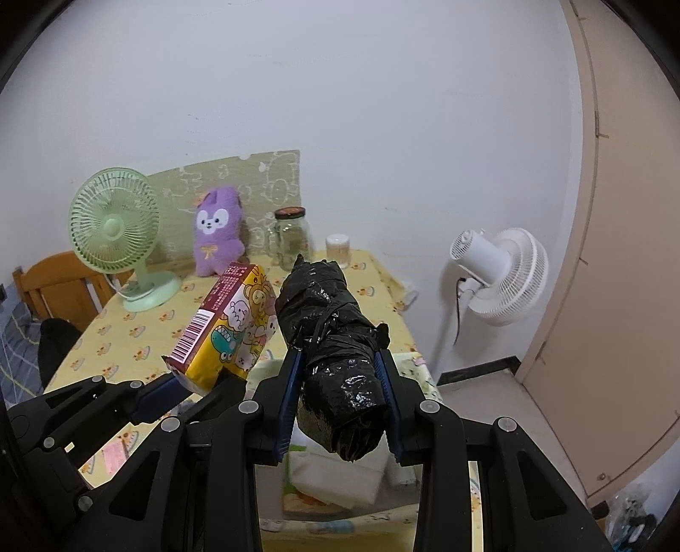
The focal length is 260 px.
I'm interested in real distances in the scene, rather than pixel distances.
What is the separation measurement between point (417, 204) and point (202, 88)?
67.3 cm

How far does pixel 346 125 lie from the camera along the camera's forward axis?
1.834 ft

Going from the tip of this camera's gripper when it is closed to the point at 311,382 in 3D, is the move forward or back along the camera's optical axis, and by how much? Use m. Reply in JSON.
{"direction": "back", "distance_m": 0.035}

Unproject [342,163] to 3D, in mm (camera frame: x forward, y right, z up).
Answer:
(609, 11, 325)

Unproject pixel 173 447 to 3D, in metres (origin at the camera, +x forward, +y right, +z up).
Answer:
(0.054, -0.047, -0.044)

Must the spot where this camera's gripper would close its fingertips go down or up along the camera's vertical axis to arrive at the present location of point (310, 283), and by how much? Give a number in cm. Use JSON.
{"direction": "up", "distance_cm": 4.0}

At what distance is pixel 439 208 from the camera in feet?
2.28

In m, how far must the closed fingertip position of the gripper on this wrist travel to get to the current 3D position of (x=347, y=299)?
0.03

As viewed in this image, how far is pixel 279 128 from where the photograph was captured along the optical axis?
0.54 m

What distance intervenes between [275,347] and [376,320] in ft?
0.58

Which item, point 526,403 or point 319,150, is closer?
point 319,150

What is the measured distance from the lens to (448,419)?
0.07 metres

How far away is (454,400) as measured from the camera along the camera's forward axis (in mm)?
1065

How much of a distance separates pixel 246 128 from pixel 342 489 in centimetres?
71.0

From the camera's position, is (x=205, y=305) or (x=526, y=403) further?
(x=526, y=403)

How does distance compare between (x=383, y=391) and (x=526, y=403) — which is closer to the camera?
(x=383, y=391)

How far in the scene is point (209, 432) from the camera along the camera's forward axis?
0.07 meters

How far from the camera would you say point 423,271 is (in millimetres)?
796

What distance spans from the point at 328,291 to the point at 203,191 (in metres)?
0.64

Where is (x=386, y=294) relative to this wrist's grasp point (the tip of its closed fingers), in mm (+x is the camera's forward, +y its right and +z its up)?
(391, 98, 31)

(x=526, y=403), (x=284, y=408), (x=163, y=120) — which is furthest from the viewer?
(x=526, y=403)

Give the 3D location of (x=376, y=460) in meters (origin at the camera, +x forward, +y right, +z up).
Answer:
(0.181, 0.032, -0.139)

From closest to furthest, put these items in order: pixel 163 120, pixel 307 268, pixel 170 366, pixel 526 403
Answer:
pixel 170 366 → pixel 307 268 → pixel 163 120 → pixel 526 403

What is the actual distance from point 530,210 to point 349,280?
2.383ft

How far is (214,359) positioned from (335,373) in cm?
6.2

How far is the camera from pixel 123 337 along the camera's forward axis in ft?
1.28

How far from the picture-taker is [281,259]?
61.0 centimetres
